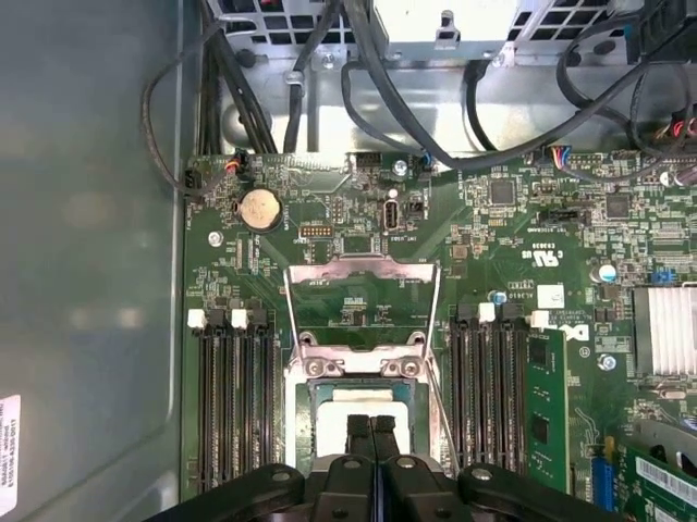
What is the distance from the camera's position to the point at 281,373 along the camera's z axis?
0.701 feet

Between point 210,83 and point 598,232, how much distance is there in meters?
0.22

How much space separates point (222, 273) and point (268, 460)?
95 mm

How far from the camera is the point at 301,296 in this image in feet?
0.71

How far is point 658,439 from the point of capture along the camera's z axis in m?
0.17

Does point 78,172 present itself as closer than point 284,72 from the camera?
Yes

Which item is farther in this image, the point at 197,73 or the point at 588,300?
the point at 197,73

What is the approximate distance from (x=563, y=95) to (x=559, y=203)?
5.4 centimetres

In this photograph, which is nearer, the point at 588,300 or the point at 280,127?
the point at 588,300

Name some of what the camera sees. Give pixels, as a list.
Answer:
- cpu cover (359, 271)

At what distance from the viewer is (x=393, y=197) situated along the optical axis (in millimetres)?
210

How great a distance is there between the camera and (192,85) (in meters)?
0.23

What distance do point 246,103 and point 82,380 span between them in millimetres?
160

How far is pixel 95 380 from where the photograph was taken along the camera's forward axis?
149 millimetres

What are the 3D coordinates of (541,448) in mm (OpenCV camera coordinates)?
(87, 81, 191)

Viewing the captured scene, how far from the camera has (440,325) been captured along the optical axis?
21.4cm

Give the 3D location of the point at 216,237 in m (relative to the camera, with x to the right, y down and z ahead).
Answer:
(-0.066, -0.014, 0.219)

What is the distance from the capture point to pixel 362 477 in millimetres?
103
